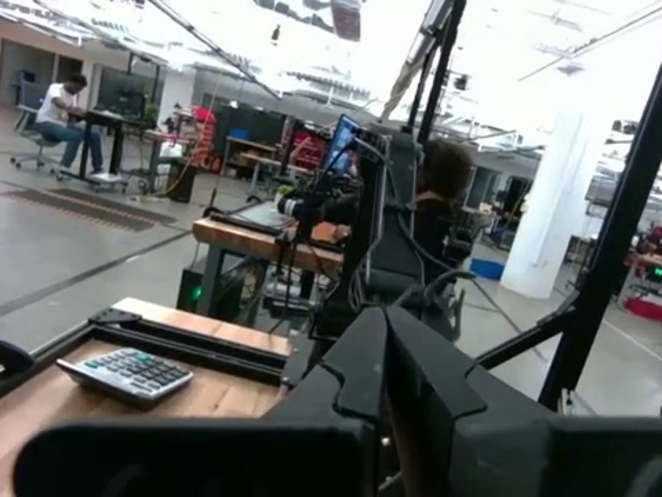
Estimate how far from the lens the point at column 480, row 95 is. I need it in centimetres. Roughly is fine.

The camera is 495 cm from the point at column 480, row 95.

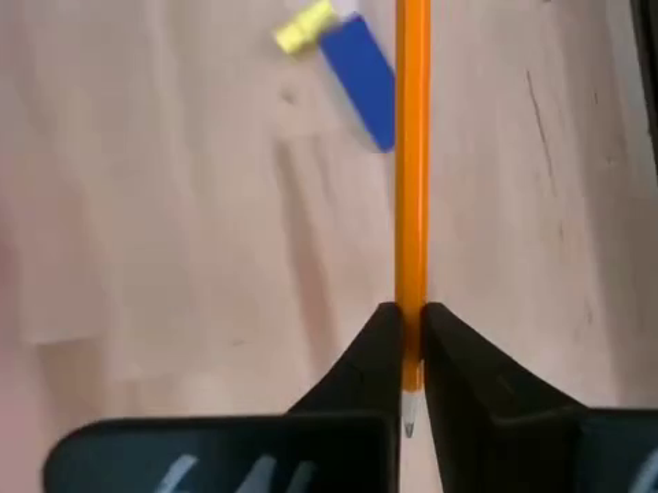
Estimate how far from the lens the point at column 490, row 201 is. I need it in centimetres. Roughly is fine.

The camera is 15 cm from the point at column 490, row 201.

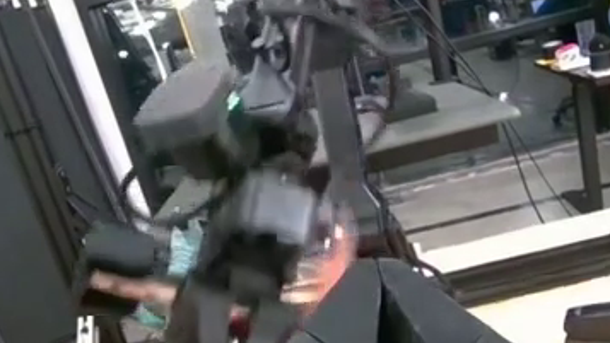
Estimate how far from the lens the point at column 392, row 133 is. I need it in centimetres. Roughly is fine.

The camera is 108 cm from the point at column 392, row 133.

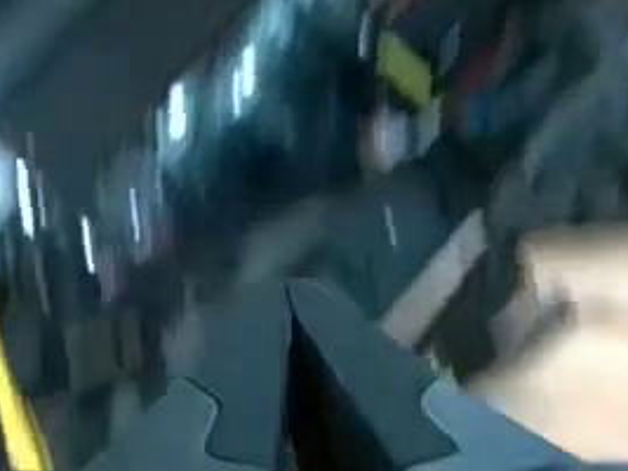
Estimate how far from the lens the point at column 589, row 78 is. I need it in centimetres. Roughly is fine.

The camera is 388 cm from the point at column 589, row 78.

